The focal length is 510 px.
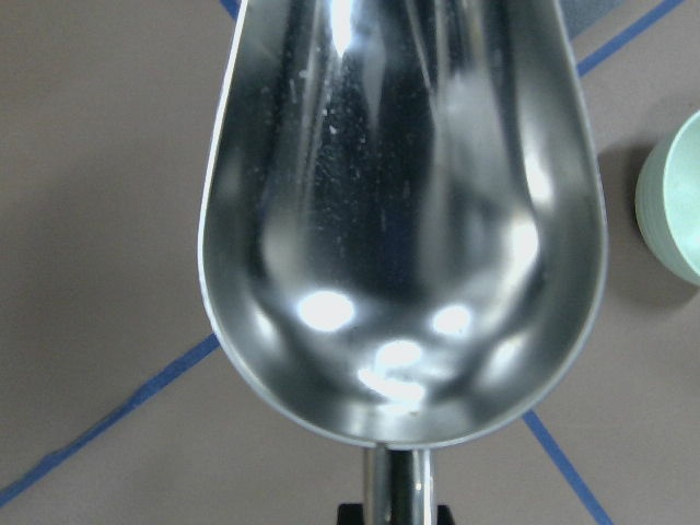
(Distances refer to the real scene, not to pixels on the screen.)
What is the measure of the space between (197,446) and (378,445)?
0.770 ft

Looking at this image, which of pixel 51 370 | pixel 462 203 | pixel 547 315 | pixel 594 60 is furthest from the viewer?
pixel 594 60

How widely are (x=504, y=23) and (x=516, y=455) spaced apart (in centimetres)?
30.6

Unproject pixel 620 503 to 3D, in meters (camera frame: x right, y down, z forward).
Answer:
(0.202, 0.182, 0.378)

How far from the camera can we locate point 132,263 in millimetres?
314

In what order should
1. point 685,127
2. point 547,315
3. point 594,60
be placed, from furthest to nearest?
point 594,60 > point 685,127 > point 547,315

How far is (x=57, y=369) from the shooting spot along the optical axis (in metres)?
0.302

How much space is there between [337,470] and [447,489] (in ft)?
0.262

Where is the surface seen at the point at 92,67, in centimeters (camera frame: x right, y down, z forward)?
(-16.1, -12.1, 31.4)

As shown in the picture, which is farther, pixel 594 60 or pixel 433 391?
pixel 594 60

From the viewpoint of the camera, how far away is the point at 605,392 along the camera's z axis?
1.245 feet

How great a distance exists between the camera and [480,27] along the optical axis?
0.515 feet

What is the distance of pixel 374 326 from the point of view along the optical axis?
15.6 cm

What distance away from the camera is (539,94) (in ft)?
0.478

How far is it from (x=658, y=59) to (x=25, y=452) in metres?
0.528

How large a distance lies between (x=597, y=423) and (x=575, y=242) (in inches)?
11.79

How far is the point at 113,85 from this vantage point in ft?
1.038

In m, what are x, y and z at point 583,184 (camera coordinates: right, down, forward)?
(0.064, -0.021, 0.139)

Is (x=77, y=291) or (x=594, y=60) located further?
(x=594, y=60)

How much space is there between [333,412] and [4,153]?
0.932 ft

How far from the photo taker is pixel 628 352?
0.385 meters

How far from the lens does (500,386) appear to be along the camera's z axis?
5.02 inches

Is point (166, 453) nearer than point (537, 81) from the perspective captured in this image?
No
